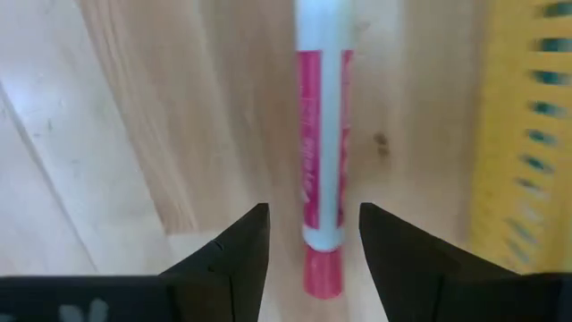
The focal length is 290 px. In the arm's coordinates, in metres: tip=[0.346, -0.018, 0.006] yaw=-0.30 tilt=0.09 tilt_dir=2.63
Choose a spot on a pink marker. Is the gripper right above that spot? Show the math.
Pink marker: at (323, 14)
Spot straight below the gripper: (314, 212)
Error right in the image ≈ 0.000 m
Error up in the image ≈ 0.067 m
Image right, in the arm's axes = (cos(yaw), sin(yaw)) = (cos(-0.30), sin(-0.30)) = (0.955, -0.296)
Image up, in the arm's axes = (-sin(yaw), cos(yaw)) = (0.296, 0.955)
Move = error right * image right + error up * image up = 0.000 * (0.955, -0.296) + 0.067 * (0.296, 0.955) = (0.020, 0.064) m
New position = tip + move = (0.346, -0.018) + (0.020, 0.064) = (0.366, 0.046) m
Distance to move = sqrt(0.020^2 + 0.064^2) = 0.067 m
Lined up (within 0.02 m)? 0.067 >= 0.02, so no
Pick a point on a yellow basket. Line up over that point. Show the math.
Yellow basket: at (507, 156)
Spot straight below the gripper: (314, 212)
Error right in the image ≈ 0.068 m
Error up in the image ≈ 0.022 m
Image right, in the arm's axes = (cos(yaw), sin(yaw)) = (cos(-0.30), sin(-0.30)) = (0.955, -0.296)
Image up, in the arm's axes = (-sin(yaw), cos(yaw)) = (0.296, 0.955)
Move = error right * image right + error up * image up = 0.068 * (0.955, -0.296) + 0.022 * (0.296, 0.955) = (0.071, 0.001) m
New position = tip + move = (0.346, -0.018) + (0.071, 0.001) = (0.417, -0.017) m
Distance to move = sqrt(0.071^2 + 0.001^2) = 0.071 m
Lined up already (within 0.02 m)? 0.071 >= 0.02, so no
